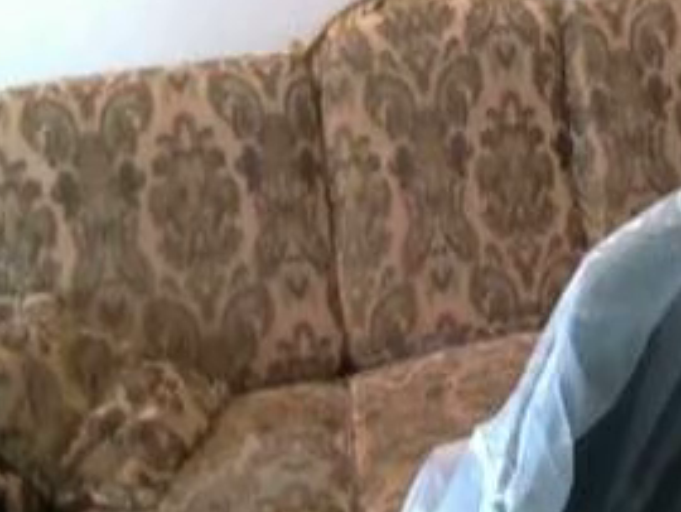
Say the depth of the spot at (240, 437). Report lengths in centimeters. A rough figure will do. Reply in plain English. Looking through the camera, the spot at (240, 437) is about 146 cm away.
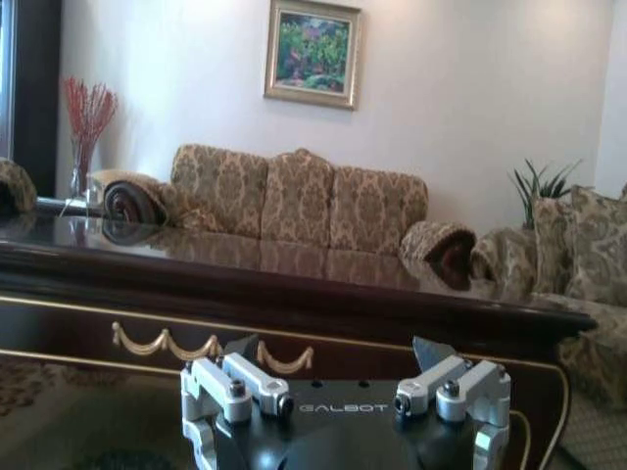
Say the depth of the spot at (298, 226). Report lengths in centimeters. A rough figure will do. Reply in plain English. Looking through the camera, the spot at (298, 226) is about 247 cm away.
